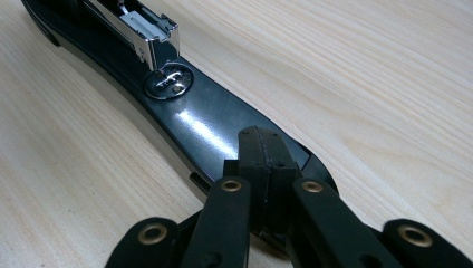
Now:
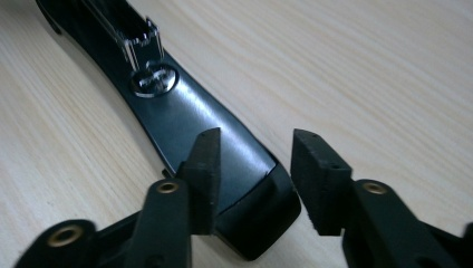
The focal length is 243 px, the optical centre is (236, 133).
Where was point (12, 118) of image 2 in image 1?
[24, 125]
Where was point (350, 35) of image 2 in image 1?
[357, 29]
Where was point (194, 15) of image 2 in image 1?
[202, 15]
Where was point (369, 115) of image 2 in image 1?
[388, 105]
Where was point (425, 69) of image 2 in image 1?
[434, 59]
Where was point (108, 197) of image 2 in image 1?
[134, 200]
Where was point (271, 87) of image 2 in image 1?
[288, 82]
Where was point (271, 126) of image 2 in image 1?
[293, 120]
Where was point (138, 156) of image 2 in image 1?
[161, 157]
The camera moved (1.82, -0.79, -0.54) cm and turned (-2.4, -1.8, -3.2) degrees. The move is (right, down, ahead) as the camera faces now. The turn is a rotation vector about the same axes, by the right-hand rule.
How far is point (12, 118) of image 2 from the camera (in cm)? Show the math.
Match in image 1: (24, 125)
Lens distortion: small
Without the rotation = (24, 125) rotated by (2.4, 1.8, 3.2) degrees = (37, 104)
Shift in x = 37 - 12 = 25 px
Pixels from centre = 37 - 236 = -199 px
Depth = (focal length * move right - pixels from centre * move ahead) / shift = (243 * 1.82 - (-199) * (-0.54)) / 25 = (442.26 - 107.46) / 25 = 334.8 / 25 = 13.4 cm
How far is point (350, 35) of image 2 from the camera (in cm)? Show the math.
Match in image 1: (357, 29)
Lens distortion: small
Without the rotation = (357, 29) rotated by (2.4, 1.8, 3.2) degrees = (375, 22)
Shift in x = 375 - 350 = 25 px
Pixels from centre = 375 - 236 = 139 px
Depth = (focal length * move right - pixels from centre * move ahead) / shift = (243 * 1.82 - 139 * (-0.54)) / 25 = (442.26 - (-75.06)) / 25 = 517.32 / 25 = 20.7 cm
